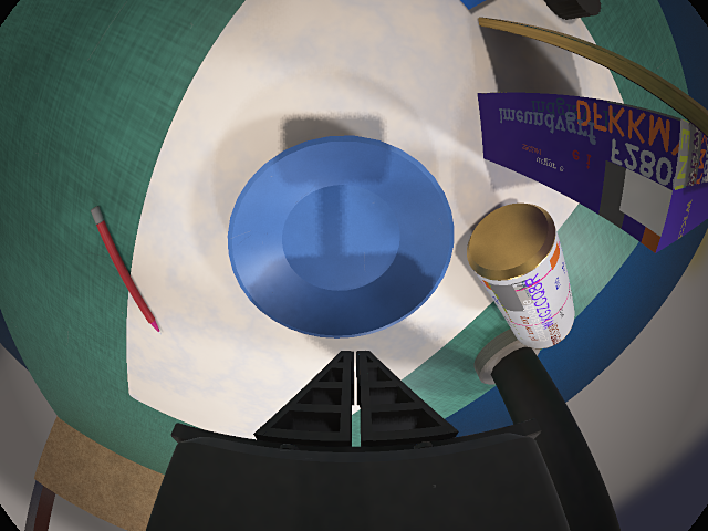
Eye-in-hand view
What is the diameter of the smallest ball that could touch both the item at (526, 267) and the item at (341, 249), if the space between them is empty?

1.3 centimeters

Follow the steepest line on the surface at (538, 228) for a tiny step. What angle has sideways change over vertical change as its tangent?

0°

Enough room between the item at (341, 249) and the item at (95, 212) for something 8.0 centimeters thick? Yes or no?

Yes

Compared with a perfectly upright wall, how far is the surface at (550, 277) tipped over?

81°

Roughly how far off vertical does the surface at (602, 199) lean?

0°

